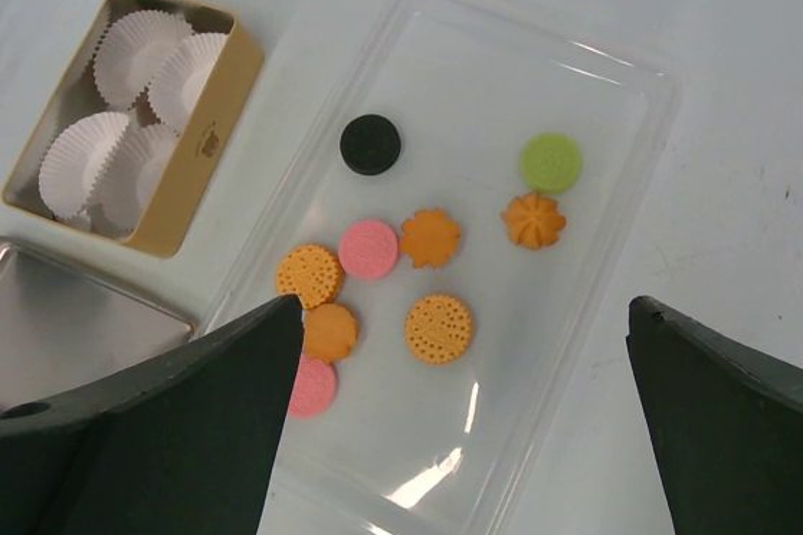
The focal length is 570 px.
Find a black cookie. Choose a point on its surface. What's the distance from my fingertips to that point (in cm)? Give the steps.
Where the fingertips would meet: at (462, 307), depth ~ 14.9 cm
Black cookie: at (369, 145), depth ~ 42.4 cm
Ahead = object depth - fingertip depth = 42.4 - 14.9 = 27.5 cm
Right of the fingertips ~ -7.3 cm
Down from the fingertips ~ -9.0 cm
Total distance = sqrt(ahead**2 + right**2 + down**2) = sqrt(27.5**2 + (-7.3)**2 + (-9.0)**2) = 29.8 cm
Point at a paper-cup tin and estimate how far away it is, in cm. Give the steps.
Location: (138, 42)
Edge pixels: (99, 91), (165, 13)
Span in pixels = sqrt((165 - 99)**2 + (91 - 13)**2) = 102 px
True span ~ 8.1 cm
Depth = focal length * true span / span in pixels = 570 * 8.1 / 102 = 45.3 cm
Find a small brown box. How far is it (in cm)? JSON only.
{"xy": [161, 229], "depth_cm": 40.1}
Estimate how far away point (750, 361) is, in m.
0.097
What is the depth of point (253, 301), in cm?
41.2
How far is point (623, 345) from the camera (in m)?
0.382
